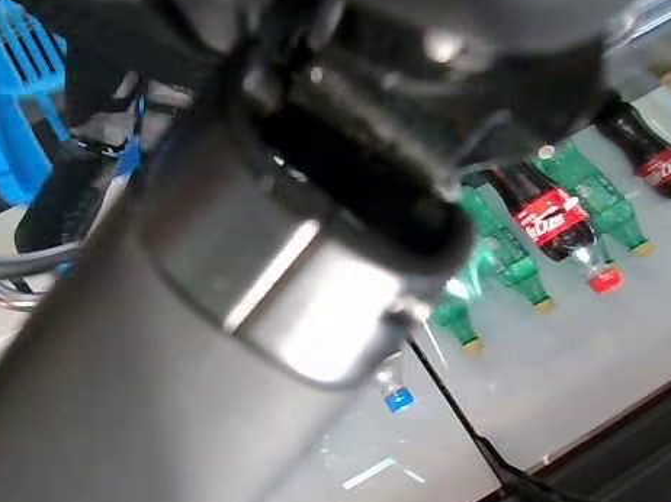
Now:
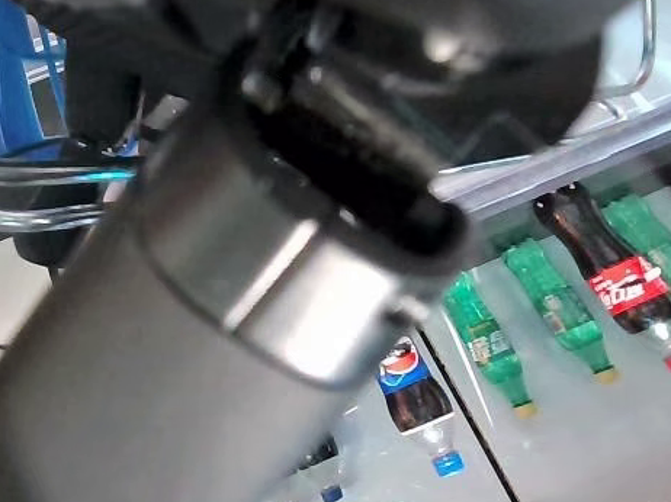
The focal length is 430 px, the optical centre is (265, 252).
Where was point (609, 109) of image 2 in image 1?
hidden
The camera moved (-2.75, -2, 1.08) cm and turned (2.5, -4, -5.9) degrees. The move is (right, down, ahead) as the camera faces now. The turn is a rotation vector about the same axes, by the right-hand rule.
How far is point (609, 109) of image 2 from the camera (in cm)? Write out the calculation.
Match in image 1: hidden, so can't triangulate
Depth by eye ≈ 48.2 cm
